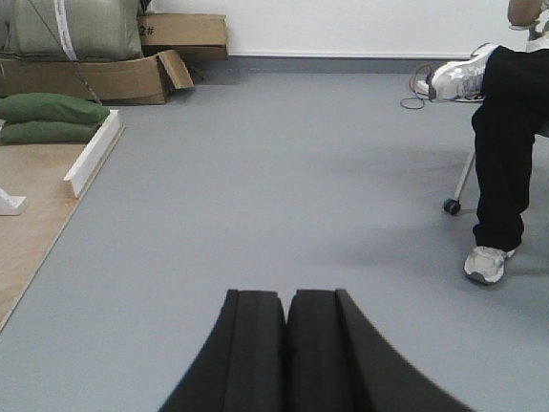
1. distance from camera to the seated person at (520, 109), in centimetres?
Close to 127.3 centimetres.
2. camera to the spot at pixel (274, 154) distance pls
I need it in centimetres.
It's about 213.6 centimetres away.
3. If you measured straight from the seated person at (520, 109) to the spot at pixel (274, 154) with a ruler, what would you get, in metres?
I'd say 1.090 metres.
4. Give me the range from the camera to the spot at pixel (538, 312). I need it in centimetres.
Maybe 134.9 centimetres.
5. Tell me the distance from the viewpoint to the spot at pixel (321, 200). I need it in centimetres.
Estimated at 182.1 centimetres.
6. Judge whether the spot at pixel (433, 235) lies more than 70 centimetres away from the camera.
Yes.
